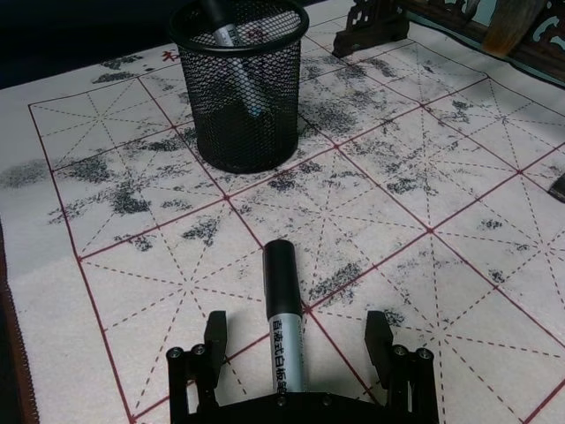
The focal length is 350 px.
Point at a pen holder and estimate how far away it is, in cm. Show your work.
Position in the image: (243, 98)
Opposite edges: (186, 87), (298, 87)
Span in pixels = 298 − 186 = 112 px
Actual span ≈ 7.5 cm
Distance from the camera = focal length × actual span ÷ span in pixels = 350 × 7.5 ÷ 112 = 23.4 cm
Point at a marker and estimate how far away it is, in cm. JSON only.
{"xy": [283, 329], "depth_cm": 17.0}
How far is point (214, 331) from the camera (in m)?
0.14
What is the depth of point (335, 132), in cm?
29.4
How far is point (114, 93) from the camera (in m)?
0.34
